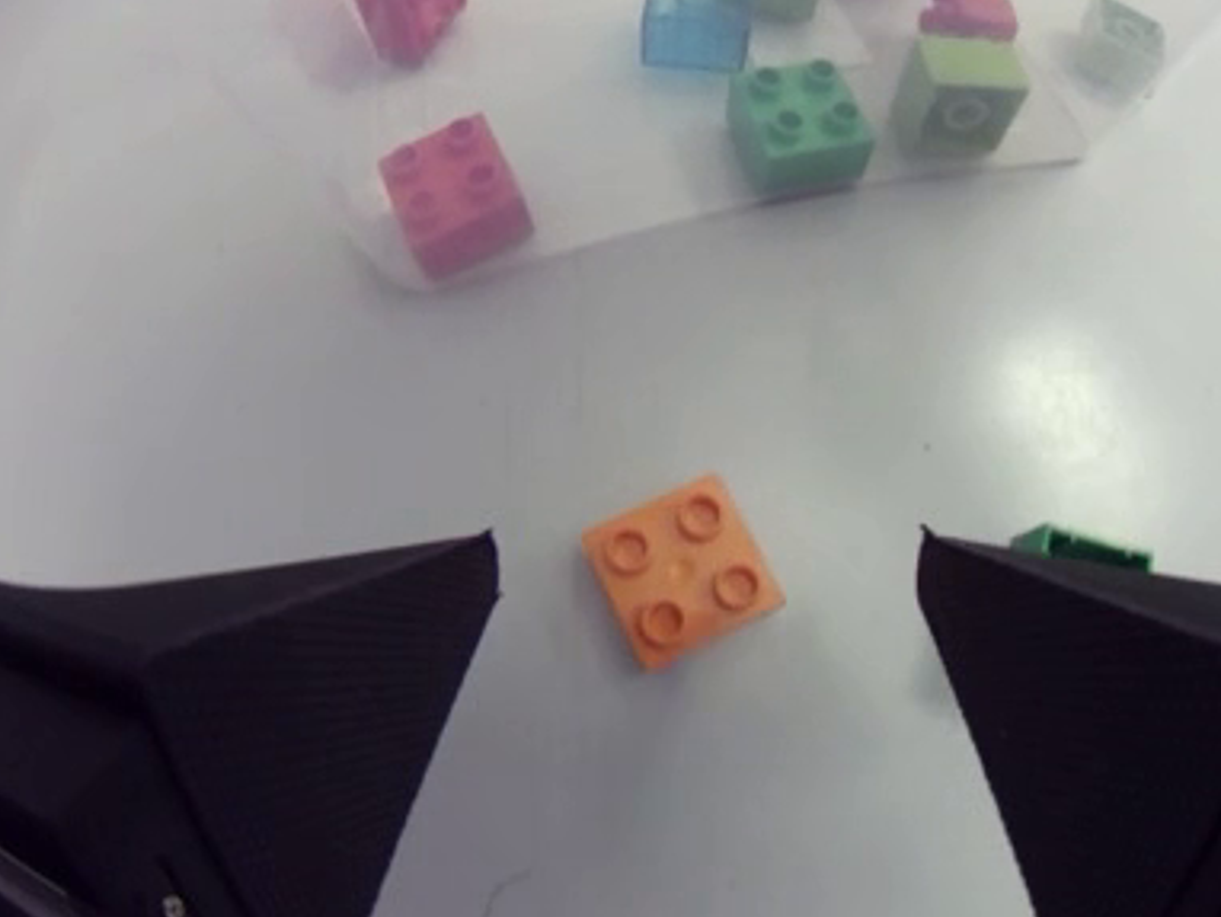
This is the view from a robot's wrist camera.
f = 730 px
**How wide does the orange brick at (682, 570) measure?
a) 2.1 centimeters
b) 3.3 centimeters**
b) 3.3 centimeters

